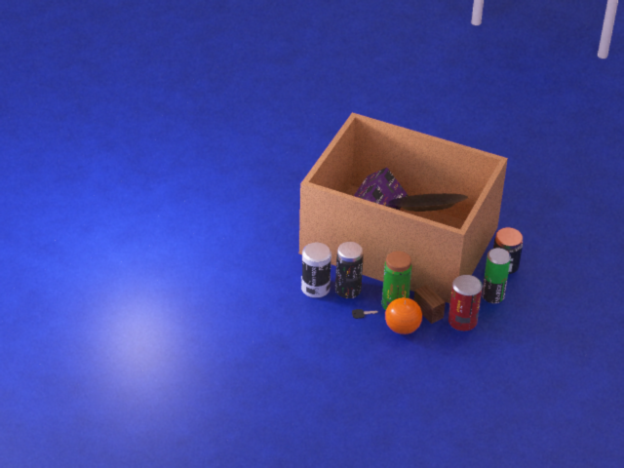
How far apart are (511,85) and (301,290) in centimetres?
100.3

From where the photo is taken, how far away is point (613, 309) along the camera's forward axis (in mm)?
3377

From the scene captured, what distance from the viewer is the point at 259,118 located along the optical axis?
3.882 m

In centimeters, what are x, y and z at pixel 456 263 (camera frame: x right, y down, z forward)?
(32.8, 6.7, 329.1)

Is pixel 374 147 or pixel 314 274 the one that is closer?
pixel 314 274

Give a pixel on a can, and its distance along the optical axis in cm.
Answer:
(465, 302), 324.7 cm

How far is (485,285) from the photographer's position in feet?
11.020

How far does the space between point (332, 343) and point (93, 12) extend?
1482 mm

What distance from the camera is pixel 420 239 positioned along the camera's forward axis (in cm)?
329.2

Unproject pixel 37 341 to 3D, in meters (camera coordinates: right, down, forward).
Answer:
(-0.616, 0.242, 3.259)

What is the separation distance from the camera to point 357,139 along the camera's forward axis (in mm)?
3578

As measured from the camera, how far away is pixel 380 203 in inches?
136.24

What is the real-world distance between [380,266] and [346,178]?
0.318 meters

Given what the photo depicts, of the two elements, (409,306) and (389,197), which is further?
(389,197)

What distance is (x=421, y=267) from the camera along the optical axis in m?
3.346

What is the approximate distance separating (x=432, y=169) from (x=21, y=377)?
1100 millimetres

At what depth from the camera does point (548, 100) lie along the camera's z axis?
396.9 centimetres

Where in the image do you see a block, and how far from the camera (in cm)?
(429, 303), 330.4 cm

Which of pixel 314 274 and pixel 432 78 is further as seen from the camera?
pixel 432 78
